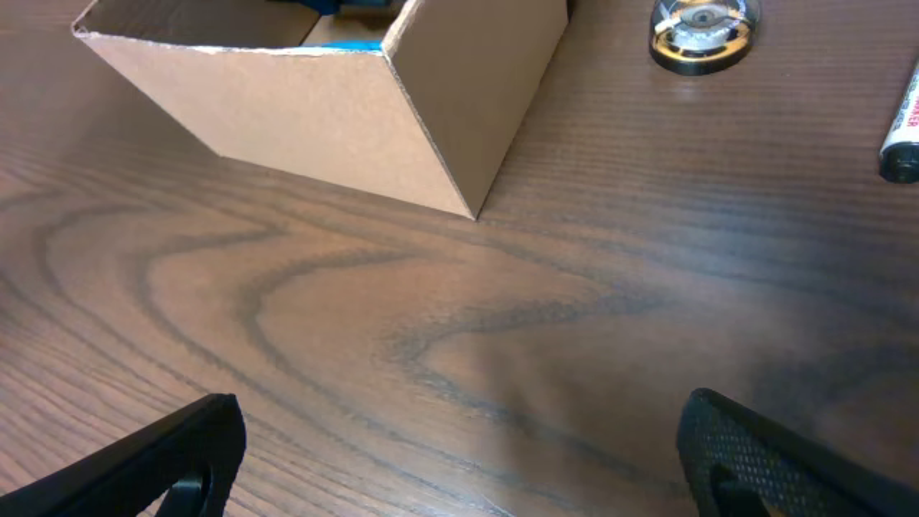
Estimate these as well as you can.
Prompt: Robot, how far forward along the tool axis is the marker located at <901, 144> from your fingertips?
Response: 4 in

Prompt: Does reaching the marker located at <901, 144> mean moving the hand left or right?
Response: right

